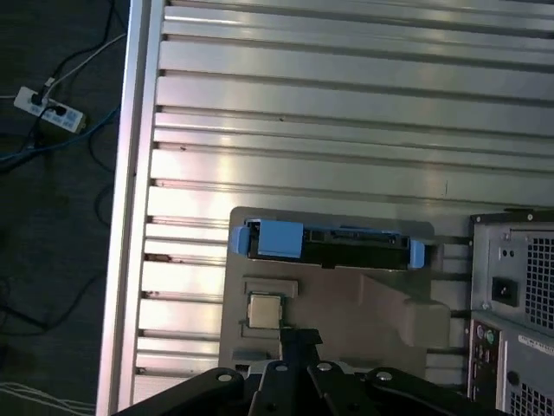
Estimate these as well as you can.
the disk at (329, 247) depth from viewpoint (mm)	213
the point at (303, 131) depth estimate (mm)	373
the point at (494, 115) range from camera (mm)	378
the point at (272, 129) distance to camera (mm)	373
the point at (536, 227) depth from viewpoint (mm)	296
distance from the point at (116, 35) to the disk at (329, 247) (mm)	1341
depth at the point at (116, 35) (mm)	1214
